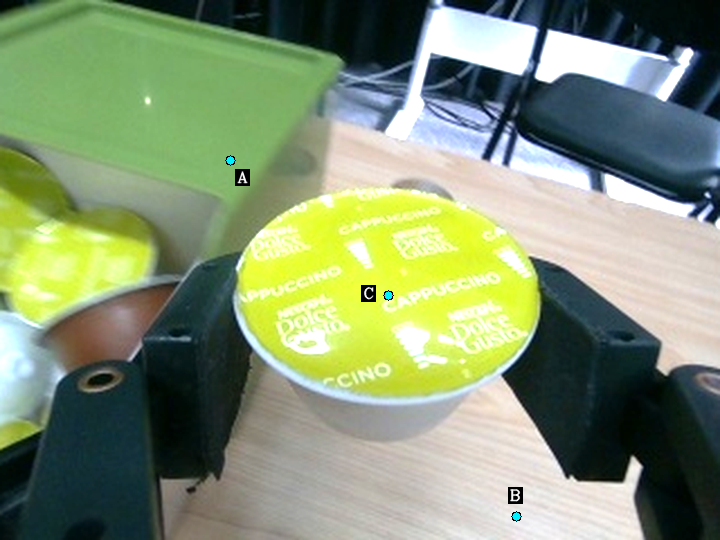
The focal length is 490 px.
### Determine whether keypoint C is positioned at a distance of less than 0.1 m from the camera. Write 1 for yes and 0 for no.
1

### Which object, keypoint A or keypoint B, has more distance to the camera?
Keypoint B.

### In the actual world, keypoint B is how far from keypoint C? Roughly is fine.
That's roughly 0.18 m.

